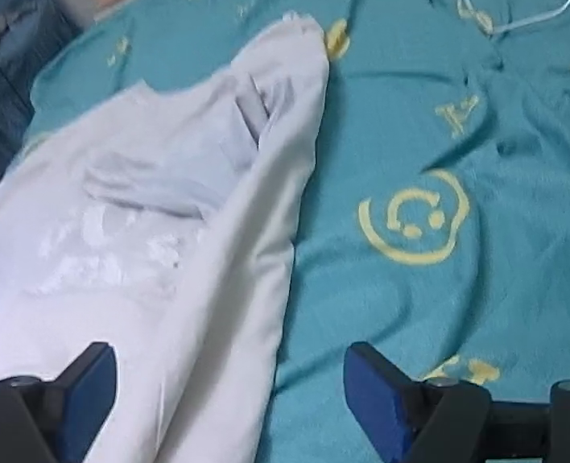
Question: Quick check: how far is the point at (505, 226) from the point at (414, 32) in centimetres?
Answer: 29.9 centimeters.

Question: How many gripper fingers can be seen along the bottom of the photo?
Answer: Two fingers

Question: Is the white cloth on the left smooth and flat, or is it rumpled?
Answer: The white cloth is rumpled, with folds and creases in it.

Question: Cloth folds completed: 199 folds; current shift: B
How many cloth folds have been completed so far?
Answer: So far, 199 folds have been completed.

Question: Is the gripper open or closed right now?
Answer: The gripper is open, with its fingers apart.

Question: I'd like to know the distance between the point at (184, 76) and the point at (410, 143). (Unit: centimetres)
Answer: 33.8 centimeters.

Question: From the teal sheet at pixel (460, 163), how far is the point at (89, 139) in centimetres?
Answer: 39.9 centimeters.

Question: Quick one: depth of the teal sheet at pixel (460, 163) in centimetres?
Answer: 42.2 centimeters.

